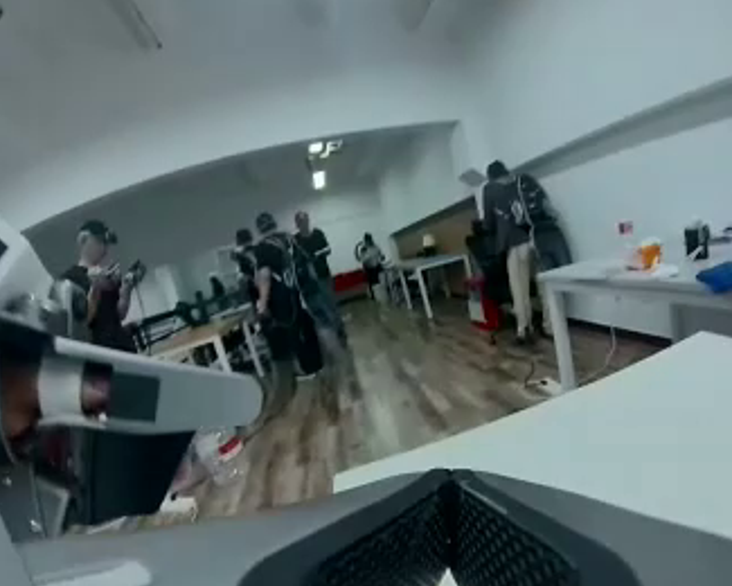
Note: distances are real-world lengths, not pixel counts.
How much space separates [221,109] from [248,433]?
2.598m

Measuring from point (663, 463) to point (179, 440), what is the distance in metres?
0.384

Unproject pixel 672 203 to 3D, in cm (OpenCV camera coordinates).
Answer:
(159.1, -51.8, 131.7)

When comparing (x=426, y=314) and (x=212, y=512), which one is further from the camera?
(x=426, y=314)

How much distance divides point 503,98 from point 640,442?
113.36 inches

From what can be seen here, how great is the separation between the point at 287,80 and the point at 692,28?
2911 mm

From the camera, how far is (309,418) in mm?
2304

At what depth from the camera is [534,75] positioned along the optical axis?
1.976 metres

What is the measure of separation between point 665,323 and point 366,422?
1945 mm

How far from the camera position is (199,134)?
282.2 cm

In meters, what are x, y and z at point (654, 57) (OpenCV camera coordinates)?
(1.313, -1.217, 1.095)

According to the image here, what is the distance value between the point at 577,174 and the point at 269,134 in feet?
8.141

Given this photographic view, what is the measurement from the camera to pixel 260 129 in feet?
9.326

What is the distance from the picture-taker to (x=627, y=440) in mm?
270

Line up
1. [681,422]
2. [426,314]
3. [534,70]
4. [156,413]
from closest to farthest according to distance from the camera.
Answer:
1. [156,413]
2. [681,422]
3. [534,70]
4. [426,314]

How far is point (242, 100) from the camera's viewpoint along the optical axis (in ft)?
9.176

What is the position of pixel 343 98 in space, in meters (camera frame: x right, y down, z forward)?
(-0.258, -1.692, 2.841)

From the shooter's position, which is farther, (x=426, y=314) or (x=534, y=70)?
(x=426, y=314)

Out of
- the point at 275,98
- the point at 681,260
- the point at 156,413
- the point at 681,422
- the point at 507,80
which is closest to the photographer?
the point at 156,413

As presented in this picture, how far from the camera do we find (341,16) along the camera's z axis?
2720 millimetres

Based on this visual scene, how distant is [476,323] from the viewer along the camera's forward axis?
3.130 metres

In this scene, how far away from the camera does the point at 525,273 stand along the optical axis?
2.257 metres

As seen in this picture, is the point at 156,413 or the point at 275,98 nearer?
the point at 156,413
